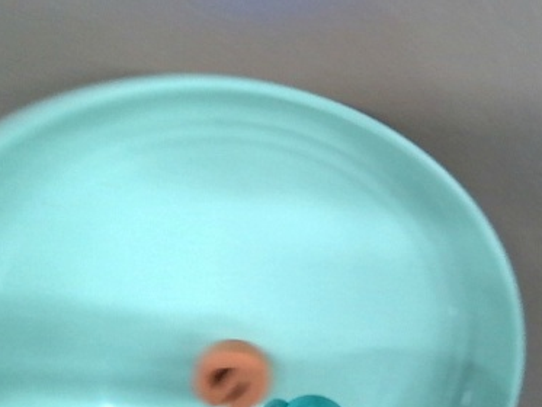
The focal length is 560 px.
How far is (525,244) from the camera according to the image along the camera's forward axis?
7.51 inches

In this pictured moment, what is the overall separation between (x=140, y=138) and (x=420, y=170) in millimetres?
79

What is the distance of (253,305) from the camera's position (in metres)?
0.190

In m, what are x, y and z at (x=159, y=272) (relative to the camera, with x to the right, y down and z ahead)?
(-0.035, 0.022, 0.185)

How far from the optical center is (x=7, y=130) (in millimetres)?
150

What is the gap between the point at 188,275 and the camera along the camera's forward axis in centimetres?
18.5

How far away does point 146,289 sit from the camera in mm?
187

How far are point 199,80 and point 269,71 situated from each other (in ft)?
0.097

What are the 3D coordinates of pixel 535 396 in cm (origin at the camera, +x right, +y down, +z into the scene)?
(10.7, 7.8, 21.2)

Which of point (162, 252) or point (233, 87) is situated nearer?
point (233, 87)

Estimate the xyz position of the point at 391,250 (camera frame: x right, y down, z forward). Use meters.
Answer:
(0.040, 0.015, 0.181)

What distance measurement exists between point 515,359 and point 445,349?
2.5cm

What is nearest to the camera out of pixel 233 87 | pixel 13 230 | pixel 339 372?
pixel 233 87

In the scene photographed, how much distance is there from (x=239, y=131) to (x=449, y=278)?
8.2 cm

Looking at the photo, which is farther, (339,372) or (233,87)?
(339,372)

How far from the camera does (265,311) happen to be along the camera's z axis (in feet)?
0.625

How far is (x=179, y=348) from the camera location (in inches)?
7.64

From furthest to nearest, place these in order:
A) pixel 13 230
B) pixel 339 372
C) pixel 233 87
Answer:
pixel 339 372 > pixel 13 230 > pixel 233 87

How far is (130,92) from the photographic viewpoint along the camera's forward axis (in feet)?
0.488

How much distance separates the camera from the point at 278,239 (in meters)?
0.182

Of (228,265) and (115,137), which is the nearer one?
(115,137)

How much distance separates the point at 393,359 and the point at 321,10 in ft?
0.390
